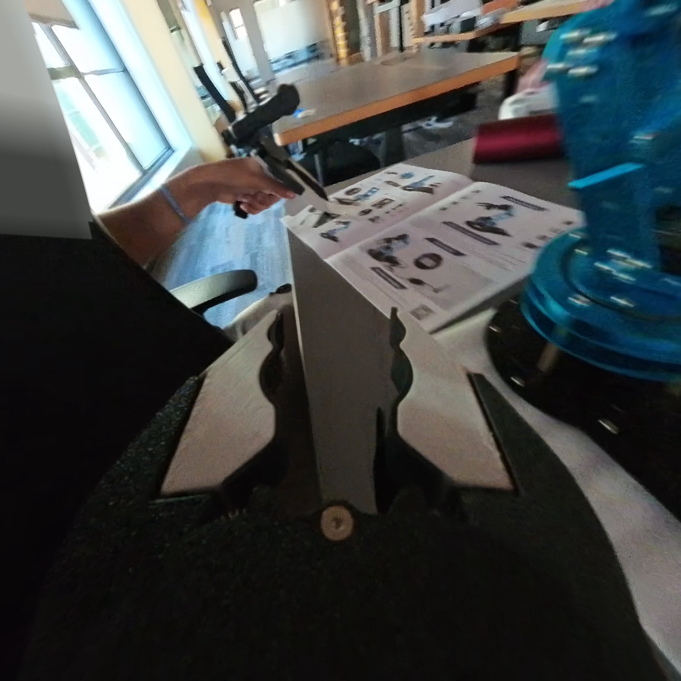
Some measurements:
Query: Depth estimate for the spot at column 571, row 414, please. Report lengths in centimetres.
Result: It's about 19.3cm away.
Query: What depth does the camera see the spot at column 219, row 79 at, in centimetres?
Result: Its depth is about 388.2cm.
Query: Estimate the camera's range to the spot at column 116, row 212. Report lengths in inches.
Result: Roughly 17.0in.
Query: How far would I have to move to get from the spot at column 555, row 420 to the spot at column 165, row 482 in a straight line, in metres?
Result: Around 0.235m.
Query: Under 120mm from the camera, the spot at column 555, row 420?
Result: nope
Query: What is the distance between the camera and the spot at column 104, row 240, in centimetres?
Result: Around 29.2cm.
